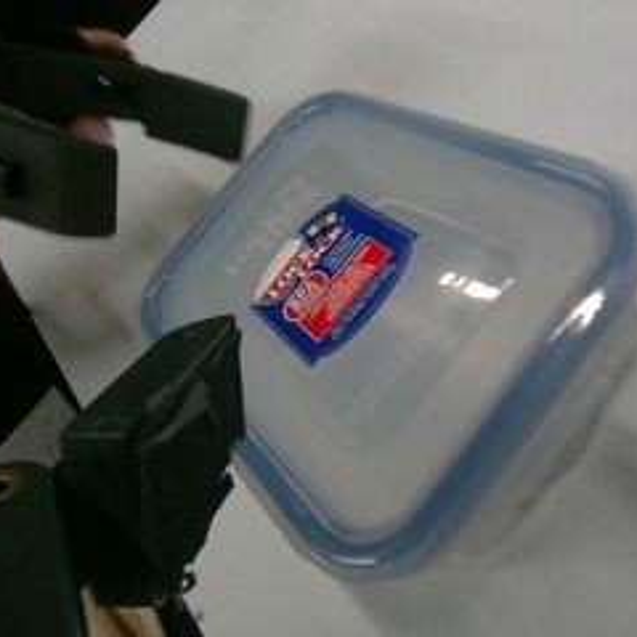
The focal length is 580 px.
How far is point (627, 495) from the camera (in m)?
0.135
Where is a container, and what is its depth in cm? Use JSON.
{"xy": [415, 250], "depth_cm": 13.3}
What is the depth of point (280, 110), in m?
0.284
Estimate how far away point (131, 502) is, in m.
0.065
